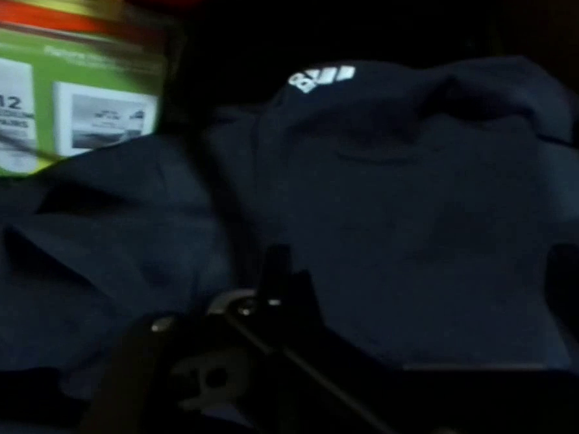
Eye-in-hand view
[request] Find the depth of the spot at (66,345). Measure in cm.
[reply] 19.4
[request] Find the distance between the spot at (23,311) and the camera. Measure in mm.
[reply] 192
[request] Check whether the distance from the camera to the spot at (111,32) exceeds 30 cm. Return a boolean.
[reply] False
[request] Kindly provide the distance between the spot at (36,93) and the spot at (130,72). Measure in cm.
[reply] 3.9
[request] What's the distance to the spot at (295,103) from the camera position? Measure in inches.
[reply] 6.9
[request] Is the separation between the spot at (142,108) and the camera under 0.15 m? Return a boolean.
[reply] False
